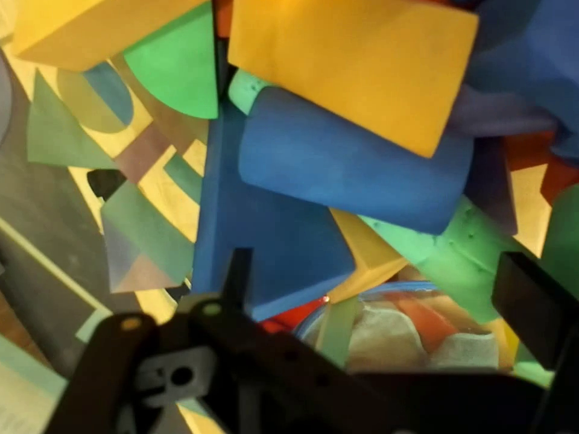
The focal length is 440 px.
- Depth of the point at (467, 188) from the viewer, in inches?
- 8.0 in, roughly.
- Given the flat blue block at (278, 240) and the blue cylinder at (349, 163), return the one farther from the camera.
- The flat blue block is the farther one.
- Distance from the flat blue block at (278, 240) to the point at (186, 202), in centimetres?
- Close to 5.8 cm.
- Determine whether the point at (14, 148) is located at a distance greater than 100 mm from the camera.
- Yes.
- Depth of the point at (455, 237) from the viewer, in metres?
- The camera is 0.178 m from the point at (455, 237).
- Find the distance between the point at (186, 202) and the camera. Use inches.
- The depth is 8.6 in.
